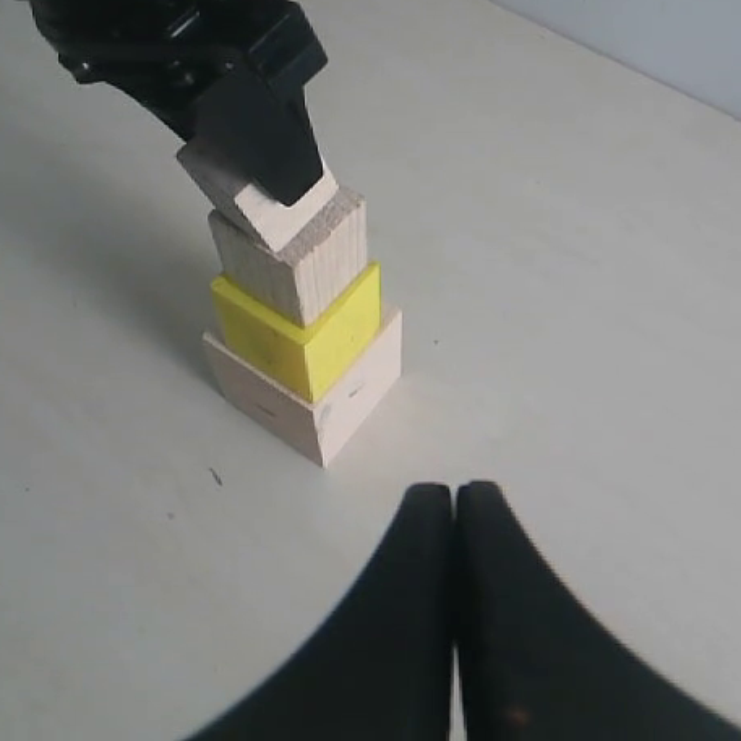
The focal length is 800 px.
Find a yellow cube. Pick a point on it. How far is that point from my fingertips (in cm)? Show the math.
Where the fingertips would meet: at (453, 544), depth ≈ 12.0 cm
Yellow cube: at (307, 359), depth ≈ 38.3 cm
Forward = object depth - fingertip depth = 38.3 - 12.0 = 26.3 cm
Right of the fingertips ≈ -6.7 cm
Down from the fingertips ≈ -1.5 cm
Total distance = √(forward² + right² + down²) = √(26.3² + (-6.7)² + (-1.5)²) = 27.2 cm
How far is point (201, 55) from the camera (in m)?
0.249
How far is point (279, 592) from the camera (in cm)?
45.0
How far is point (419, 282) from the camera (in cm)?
56.8
